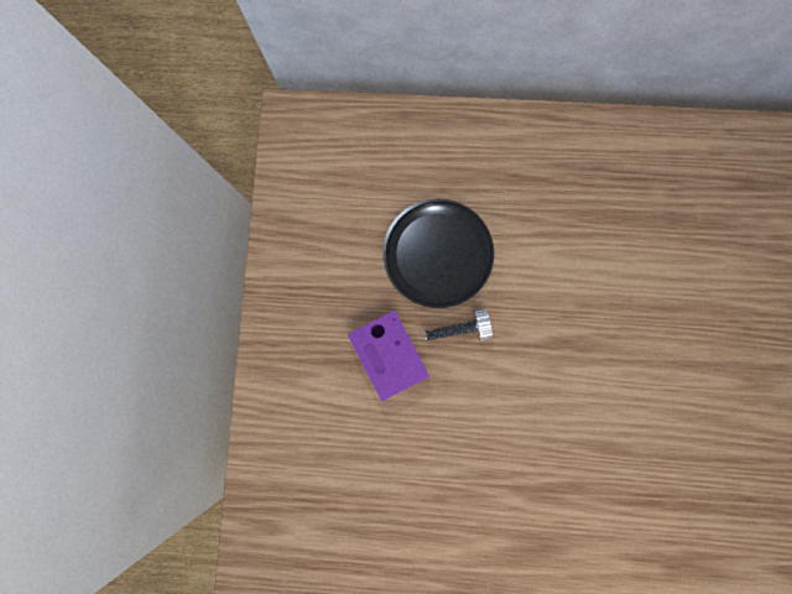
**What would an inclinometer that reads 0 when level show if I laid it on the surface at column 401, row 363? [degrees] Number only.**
0

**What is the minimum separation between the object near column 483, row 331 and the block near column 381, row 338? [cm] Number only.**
2.1

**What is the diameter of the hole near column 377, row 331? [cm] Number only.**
2.2

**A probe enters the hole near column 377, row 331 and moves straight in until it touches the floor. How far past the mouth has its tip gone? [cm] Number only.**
4.0

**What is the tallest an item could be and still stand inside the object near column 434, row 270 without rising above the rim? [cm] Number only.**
1.0

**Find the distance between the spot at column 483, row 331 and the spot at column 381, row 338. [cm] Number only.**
15.5

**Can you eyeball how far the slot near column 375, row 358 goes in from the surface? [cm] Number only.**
0.4

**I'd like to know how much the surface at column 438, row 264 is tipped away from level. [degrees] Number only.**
0

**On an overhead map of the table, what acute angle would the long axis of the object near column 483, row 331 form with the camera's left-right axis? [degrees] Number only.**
11

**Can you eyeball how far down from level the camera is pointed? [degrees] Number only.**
83

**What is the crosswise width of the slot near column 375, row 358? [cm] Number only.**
1.7

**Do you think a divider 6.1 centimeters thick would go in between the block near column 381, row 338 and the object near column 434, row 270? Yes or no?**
no

